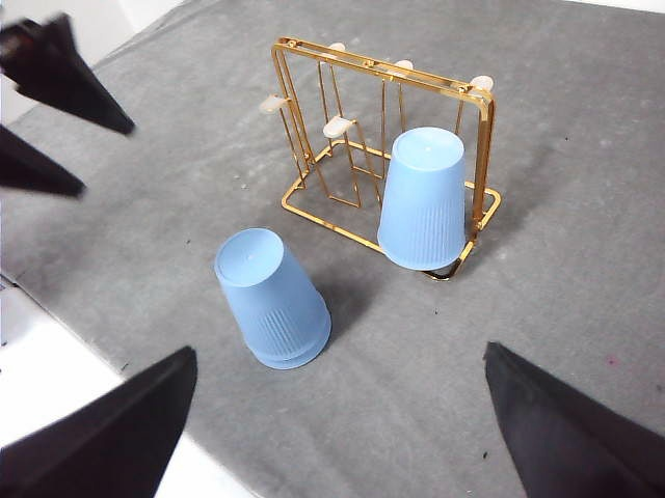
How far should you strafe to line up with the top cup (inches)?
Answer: 2.5 right
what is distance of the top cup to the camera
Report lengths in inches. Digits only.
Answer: 14.8
